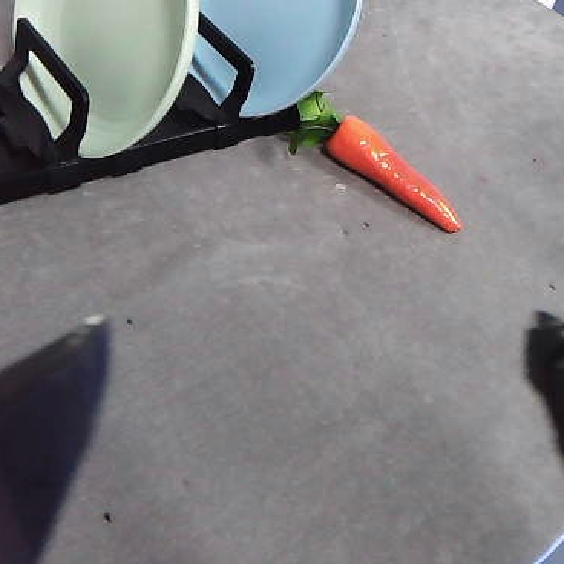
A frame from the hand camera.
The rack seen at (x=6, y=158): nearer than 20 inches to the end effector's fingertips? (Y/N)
Y
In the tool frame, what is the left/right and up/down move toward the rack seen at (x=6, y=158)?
8.9 inches to the left; 3.1 inches down
